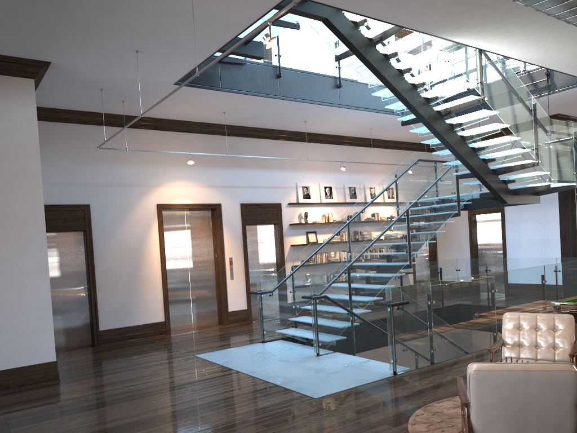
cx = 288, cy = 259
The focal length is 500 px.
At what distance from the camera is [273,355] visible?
25.6ft

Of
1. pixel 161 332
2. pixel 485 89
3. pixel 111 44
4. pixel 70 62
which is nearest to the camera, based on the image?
pixel 111 44

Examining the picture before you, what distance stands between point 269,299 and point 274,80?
13.1 ft

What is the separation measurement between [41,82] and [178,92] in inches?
82.6

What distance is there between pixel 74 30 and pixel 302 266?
5270 millimetres

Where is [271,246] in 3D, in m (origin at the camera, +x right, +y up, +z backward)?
(-0.41, 0.32, -12.01)

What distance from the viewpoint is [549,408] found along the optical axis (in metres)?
3.22

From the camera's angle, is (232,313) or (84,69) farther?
(232,313)

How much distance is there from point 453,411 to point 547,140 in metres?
5.89

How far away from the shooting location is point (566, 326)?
16.2 feet

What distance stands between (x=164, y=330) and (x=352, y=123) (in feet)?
20.5

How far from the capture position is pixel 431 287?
6.69 m

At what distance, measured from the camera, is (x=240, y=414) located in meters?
5.16

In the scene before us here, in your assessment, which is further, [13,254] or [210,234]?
[210,234]

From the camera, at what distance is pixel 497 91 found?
775 centimetres

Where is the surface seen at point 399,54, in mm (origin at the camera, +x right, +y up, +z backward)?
(1601, 2946, -7191)

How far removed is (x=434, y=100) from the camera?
7.79 m

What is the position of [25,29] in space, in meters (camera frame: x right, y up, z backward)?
(-3.06, 2.66, -5.80)

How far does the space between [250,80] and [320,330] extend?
15.0 ft

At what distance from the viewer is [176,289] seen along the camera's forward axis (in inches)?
422

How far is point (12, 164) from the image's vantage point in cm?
671

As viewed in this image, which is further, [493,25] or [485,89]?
[485,89]

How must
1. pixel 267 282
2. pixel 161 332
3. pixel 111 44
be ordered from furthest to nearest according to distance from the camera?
1. pixel 161 332
2. pixel 267 282
3. pixel 111 44
